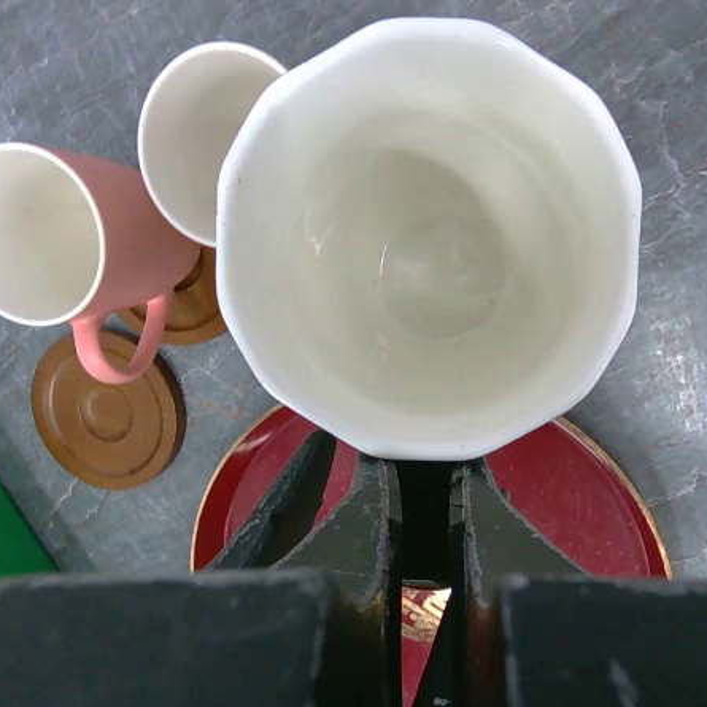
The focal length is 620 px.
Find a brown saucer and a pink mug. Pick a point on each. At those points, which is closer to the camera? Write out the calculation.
Brown saucer: pixel (115, 436), depth: about 41.6 cm
Pink mug: pixel (57, 234), depth: about 32.1 cm
Compare the depths: 32.1 < 41.6
Answer: pink mug
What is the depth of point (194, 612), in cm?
3.4
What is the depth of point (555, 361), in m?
0.113
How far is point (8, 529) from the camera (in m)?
0.434
